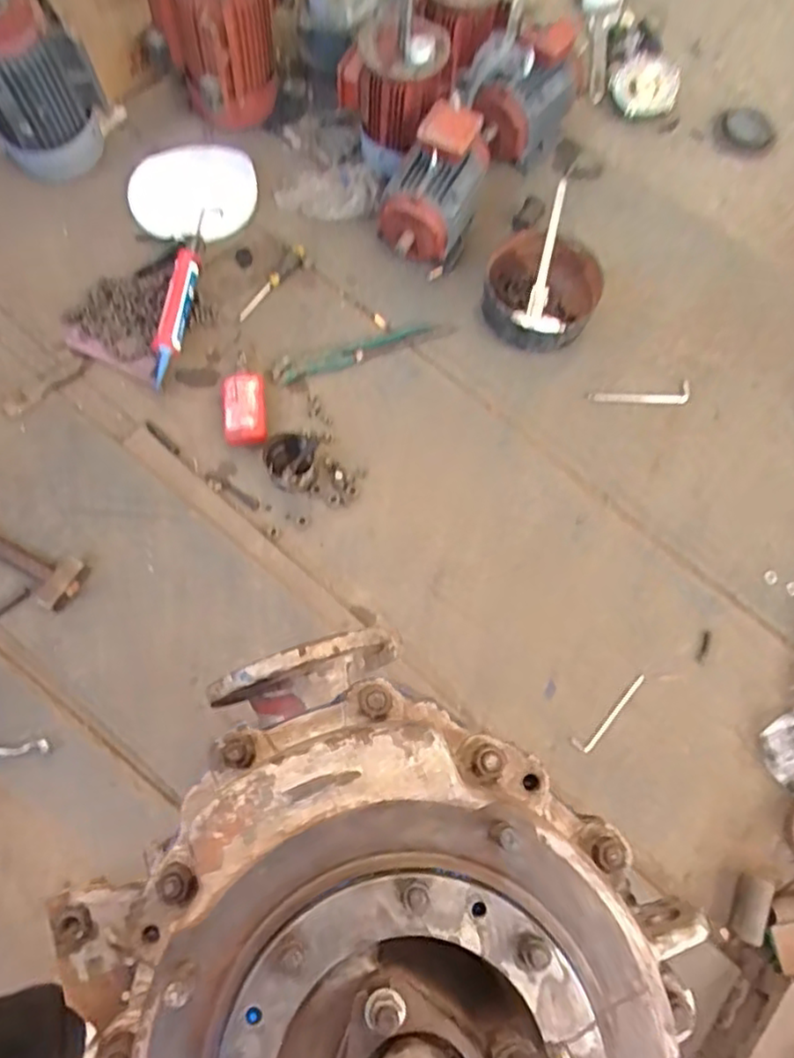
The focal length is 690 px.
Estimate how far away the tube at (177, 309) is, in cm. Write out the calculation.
Edge pixels: (192, 249), (155, 387)
Physical size ~ 29.6 cm
Size in pixels = sqrt((192 - 155)**2 + (387 - 249)**2) = 143 px
Distance = focal length * physical size / size in pixels = 690 * 29.6 / 143 = 142.8 cm
